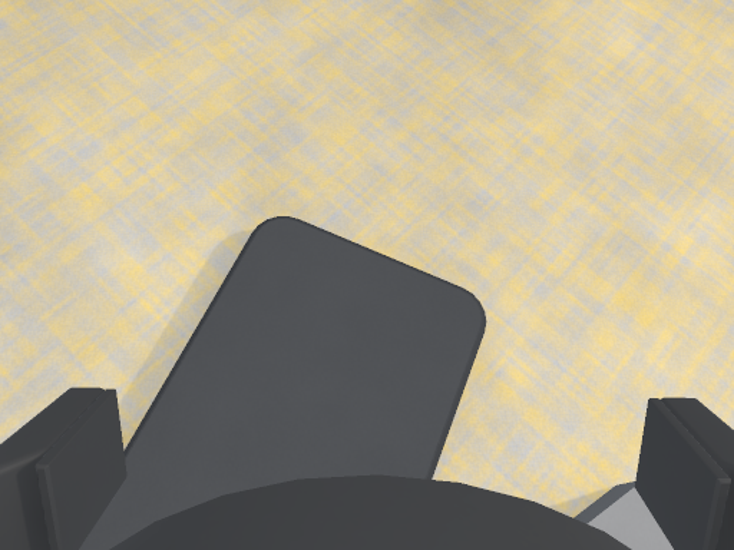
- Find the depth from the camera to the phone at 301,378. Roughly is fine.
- approximately 16 cm
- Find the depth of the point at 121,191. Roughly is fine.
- approximately 19 cm
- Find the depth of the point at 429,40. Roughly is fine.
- approximately 23 cm
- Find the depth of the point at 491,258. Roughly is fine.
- approximately 19 cm
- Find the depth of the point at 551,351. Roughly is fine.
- approximately 18 cm
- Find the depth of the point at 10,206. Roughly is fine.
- approximately 19 cm
